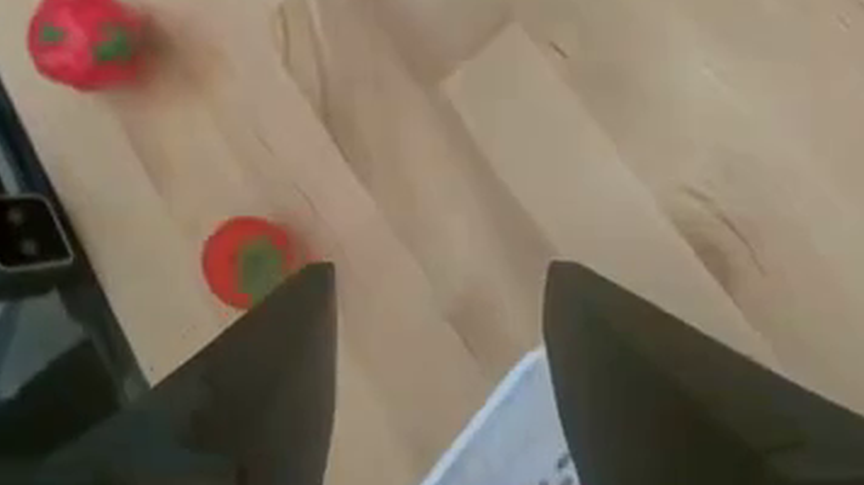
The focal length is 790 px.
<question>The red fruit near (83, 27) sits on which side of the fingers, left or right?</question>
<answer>Left.</answer>
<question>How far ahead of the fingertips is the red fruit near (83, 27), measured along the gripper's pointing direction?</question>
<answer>Approx. 25.9 centimetres.</answer>
